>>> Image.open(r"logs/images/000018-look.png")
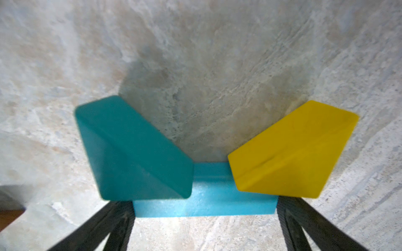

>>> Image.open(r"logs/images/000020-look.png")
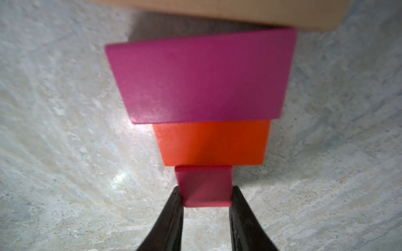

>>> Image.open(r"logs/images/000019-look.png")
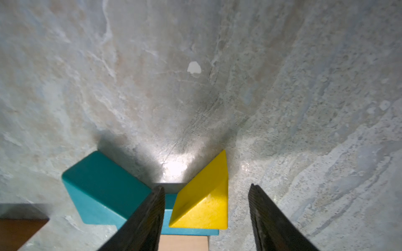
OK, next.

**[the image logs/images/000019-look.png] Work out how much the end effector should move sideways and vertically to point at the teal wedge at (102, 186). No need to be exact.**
left: 69 mm; up: 11 mm

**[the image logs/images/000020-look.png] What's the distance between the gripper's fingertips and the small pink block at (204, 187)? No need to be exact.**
around 21 mm

